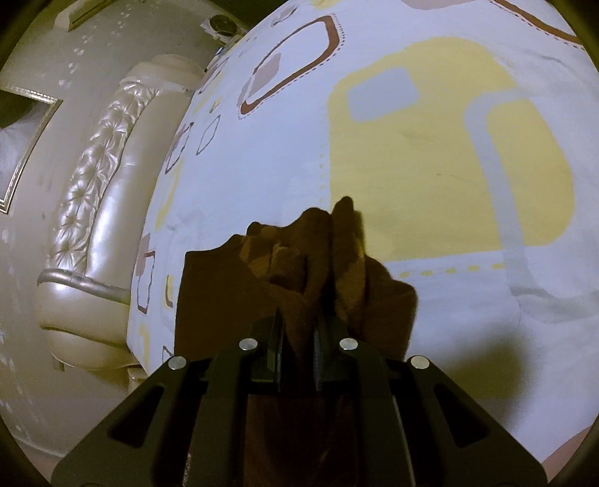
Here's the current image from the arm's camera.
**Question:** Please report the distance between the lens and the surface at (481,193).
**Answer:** about 4.0 inches

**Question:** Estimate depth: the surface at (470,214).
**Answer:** about 4.1 inches

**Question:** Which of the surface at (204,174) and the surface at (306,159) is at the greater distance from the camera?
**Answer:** the surface at (204,174)

